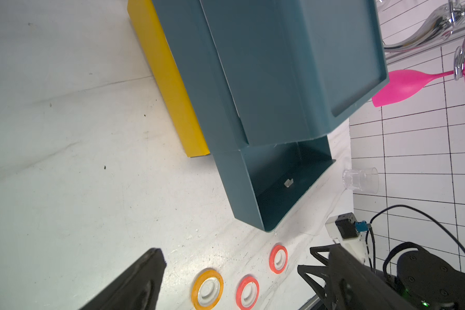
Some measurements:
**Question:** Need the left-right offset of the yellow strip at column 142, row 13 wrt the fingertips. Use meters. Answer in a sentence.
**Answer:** Compared with the fingertips, the yellow strip at column 142, row 13 sits off to the side by 0.110 meters left.

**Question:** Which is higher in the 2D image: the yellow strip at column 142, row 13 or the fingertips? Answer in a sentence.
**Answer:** In the 2D image, the yellow strip at column 142, row 13 appears higher than the fingertips.

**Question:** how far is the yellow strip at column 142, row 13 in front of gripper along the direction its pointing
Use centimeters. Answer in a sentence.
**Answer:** Looking down the gripper's axis, the fingertips are behind the yellow strip at column 142, row 13 by 18.5 centimeters.

